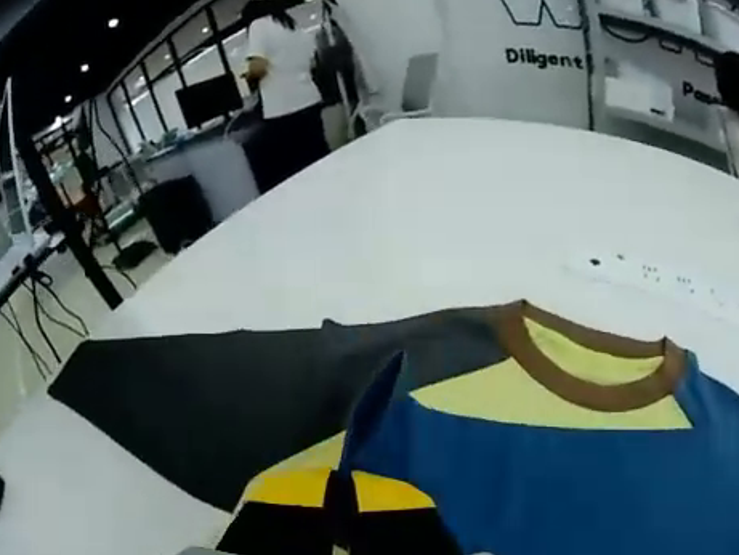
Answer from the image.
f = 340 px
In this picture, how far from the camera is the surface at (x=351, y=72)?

The distance between the camera and the surface at (x=351, y=72) comes out to 200 cm.

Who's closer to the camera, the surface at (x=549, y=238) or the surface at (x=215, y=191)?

Between the surface at (x=549, y=238) and the surface at (x=215, y=191), the lens is nearest to the surface at (x=549, y=238).

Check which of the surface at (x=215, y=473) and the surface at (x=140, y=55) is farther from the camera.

Comparing the surface at (x=215, y=473) with the surface at (x=140, y=55), the object at greater depth is the surface at (x=140, y=55).

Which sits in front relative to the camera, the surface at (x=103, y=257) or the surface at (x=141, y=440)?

Of the surface at (x=103, y=257) and the surface at (x=141, y=440), the lower depth value goes to the surface at (x=141, y=440).

